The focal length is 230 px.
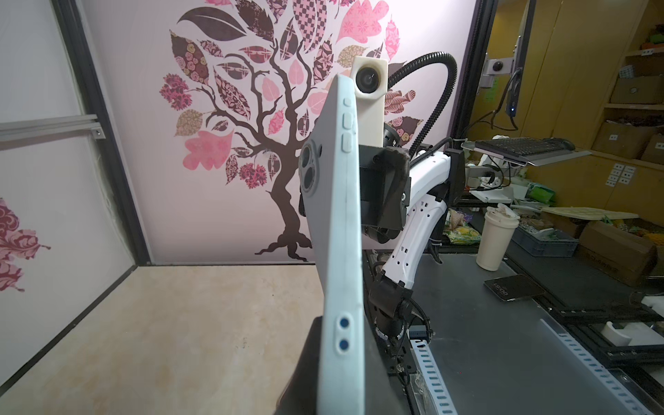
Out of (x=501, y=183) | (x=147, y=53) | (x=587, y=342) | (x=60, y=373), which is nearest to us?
(x=60, y=373)

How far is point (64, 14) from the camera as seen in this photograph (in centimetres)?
57.0

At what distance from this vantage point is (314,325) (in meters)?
0.086

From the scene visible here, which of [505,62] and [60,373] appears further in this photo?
[505,62]

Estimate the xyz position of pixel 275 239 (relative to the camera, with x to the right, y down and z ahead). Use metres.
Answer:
(-0.214, 0.139, 0.849)

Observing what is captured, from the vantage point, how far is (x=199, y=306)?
0.623 m

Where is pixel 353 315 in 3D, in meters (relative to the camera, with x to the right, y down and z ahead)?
(0.005, 0.028, 0.060)

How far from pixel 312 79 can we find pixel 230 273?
2.033ft

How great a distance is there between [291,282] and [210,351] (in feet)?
0.855

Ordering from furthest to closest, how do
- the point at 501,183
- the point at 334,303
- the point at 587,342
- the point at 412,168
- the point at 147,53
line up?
the point at 501,183 > the point at 147,53 > the point at 587,342 > the point at 412,168 > the point at 334,303

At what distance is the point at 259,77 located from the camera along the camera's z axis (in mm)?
677

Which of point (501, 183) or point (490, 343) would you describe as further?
point (501, 183)

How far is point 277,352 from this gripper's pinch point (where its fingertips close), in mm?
518

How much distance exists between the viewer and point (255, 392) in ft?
1.462

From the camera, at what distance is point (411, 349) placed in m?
0.535

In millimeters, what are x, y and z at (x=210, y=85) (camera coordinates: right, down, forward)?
(-361, -308, 674)

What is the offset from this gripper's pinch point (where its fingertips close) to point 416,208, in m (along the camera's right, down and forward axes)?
(0.180, -0.030, 0.412)

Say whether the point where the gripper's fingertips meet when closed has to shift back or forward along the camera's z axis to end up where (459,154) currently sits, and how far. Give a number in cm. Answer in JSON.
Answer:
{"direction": "forward", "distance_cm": 35.1}

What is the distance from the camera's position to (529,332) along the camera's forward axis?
23.03 inches

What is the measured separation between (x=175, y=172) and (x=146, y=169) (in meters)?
0.088

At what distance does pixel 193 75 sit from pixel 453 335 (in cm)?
95.2

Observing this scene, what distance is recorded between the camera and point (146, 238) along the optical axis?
812 millimetres

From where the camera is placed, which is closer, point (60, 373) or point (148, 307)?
point (60, 373)

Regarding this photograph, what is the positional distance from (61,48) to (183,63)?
0.274m

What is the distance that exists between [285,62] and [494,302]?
0.884 m

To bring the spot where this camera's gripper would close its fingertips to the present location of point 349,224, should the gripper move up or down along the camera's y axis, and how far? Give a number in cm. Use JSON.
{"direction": "up", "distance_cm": 4.3}

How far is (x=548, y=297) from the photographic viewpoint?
2.239 ft
